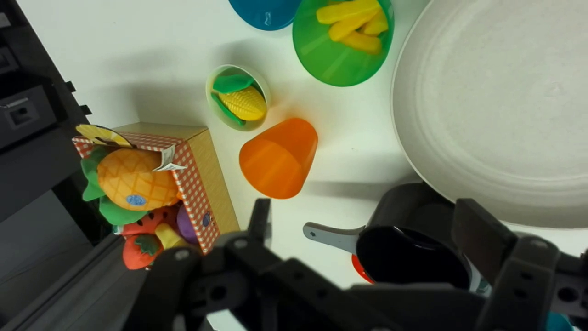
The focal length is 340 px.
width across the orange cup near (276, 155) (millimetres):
92
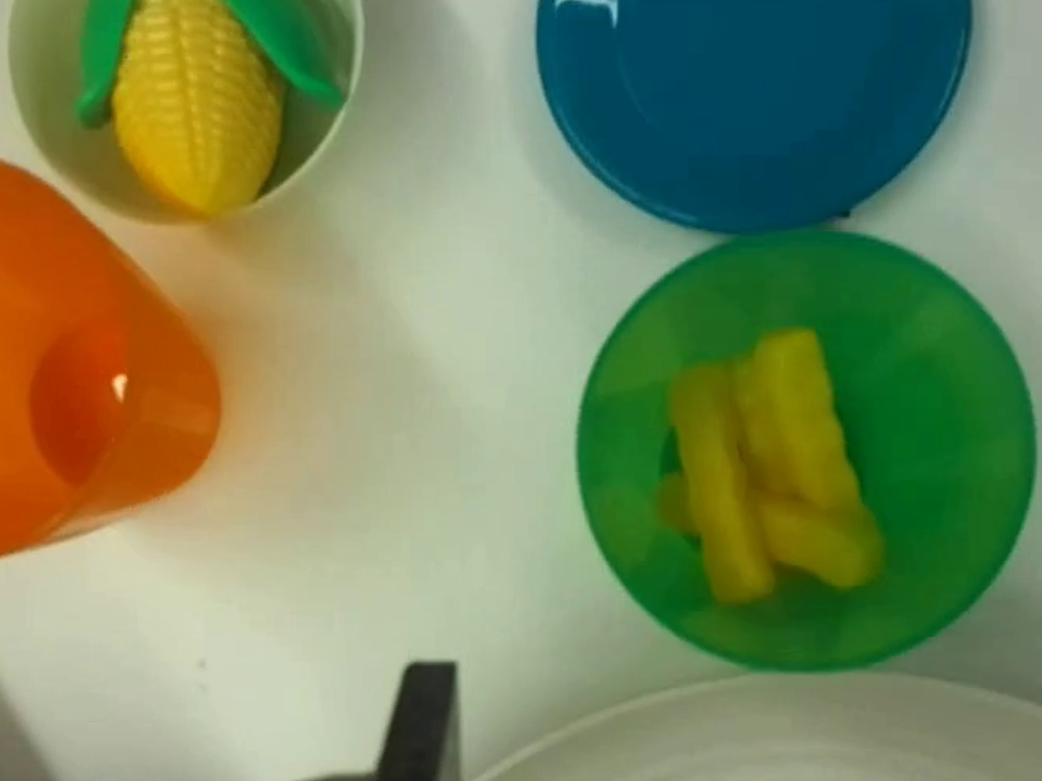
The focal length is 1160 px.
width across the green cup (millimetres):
75
